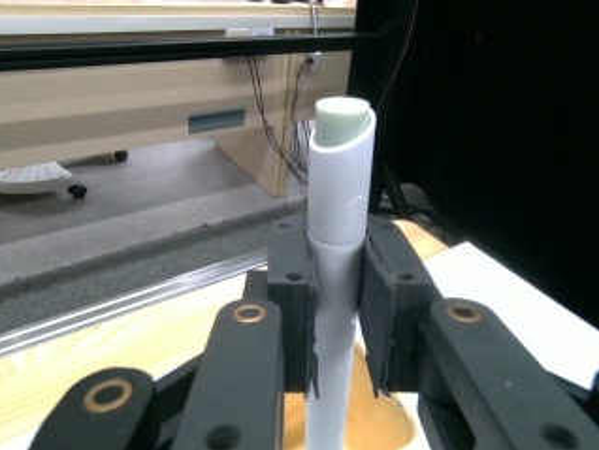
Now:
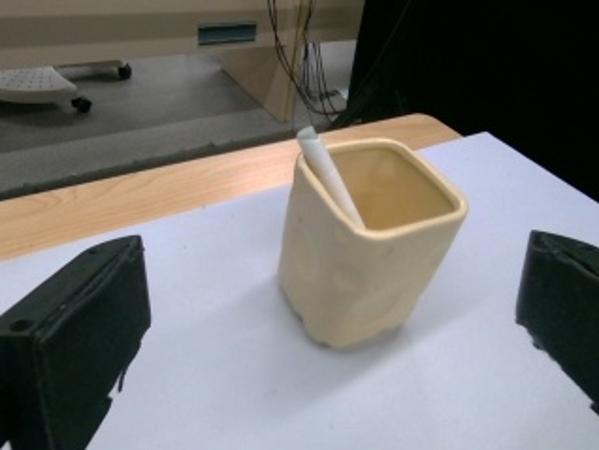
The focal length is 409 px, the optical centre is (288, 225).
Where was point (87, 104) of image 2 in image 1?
[83, 190]
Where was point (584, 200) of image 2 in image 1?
[577, 320]
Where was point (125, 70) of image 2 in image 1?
[121, 153]
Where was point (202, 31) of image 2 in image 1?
[192, 119]
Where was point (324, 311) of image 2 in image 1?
out of view
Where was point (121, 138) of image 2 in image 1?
[115, 223]
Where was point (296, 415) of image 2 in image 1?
out of view
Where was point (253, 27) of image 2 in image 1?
[241, 112]
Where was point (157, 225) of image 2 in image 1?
hidden
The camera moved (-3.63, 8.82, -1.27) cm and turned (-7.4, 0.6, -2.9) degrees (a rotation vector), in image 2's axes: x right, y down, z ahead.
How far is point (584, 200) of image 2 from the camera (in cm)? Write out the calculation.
Same point in image 1: (577, 320)
Lens distortion: small
Without the rotation = (577, 320) rotated by (7.4, -0.6, 2.9) degrees = (560, 279)
Disparity in y = 279 - 200 = 79 px
Pixels from centre = 279 - 225 = 54 px
Depth = (focal length * move down - pixels from centre * move ahead) / disparity = (409 * 8.82 - 54 * (-1.27)) / 79 = (3607.38 - (-68.58)) / 79 = 3675.96 / 79 = 46.5 cm
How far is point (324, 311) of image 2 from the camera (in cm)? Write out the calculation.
Same point in image 1: out of view, so can't triangulate
Depth: about 24.2 cm
